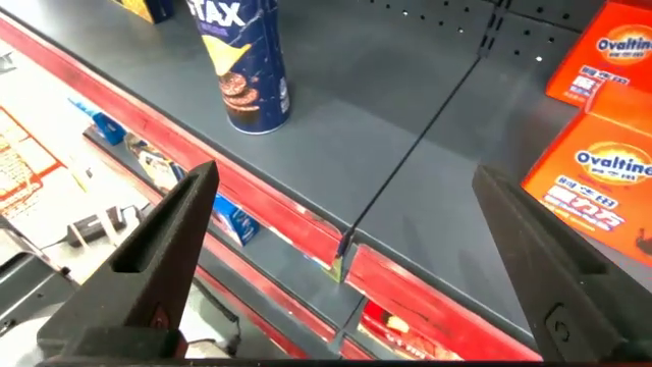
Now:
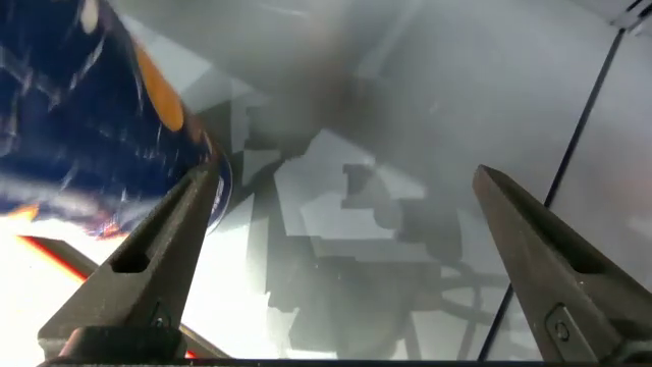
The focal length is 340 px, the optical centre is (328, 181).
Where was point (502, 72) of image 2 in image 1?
[421, 67]
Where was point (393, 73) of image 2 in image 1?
[360, 66]
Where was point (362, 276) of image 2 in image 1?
[332, 144]
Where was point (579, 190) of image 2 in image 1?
[458, 116]
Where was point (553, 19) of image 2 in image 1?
[453, 47]
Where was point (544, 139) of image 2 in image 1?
[441, 95]
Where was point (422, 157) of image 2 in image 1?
[371, 99]
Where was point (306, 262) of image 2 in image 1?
[303, 137]
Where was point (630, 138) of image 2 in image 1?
[491, 96]
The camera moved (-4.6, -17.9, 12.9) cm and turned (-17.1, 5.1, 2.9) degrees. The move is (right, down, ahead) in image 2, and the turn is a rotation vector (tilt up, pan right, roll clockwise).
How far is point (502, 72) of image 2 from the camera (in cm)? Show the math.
Match in image 1: (421, 67)
Lens distortion: small
Without the rotation = (421, 67) rotated by (17.1, -5.1, -2.9) degrees = (392, -63)
Shift in y = -63 − 72 = -135 px
Pixels from centre = -63 − 181 = -244 px
Depth = (focal length × move down − pixels from centre × move ahead) / shift = (340 × (-17.9) − (-244) × 12.9) / (-135) = (-6086 − (-3147.6)) / (-135) = -2938.4 / (-135) = 21.8 cm
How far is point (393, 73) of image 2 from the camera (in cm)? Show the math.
Match in image 1: (360, 66)
Lens distortion: small
Without the rotation = (360, 66) rotated by (17.1, -5.1, -2.9) degrees = (323, -64)
Shift in y = -64 − 73 = -137 px
Pixels from centre = -64 − 181 = -245 px
Depth = (focal length × move down − pixels from centre × move ahead) / shift = (340 × (-17.9) − (-245) × 12.9) / (-137) = (-6086 − (-3160.5)) / (-137) = -2925.5 / (-137) = 21.4 cm
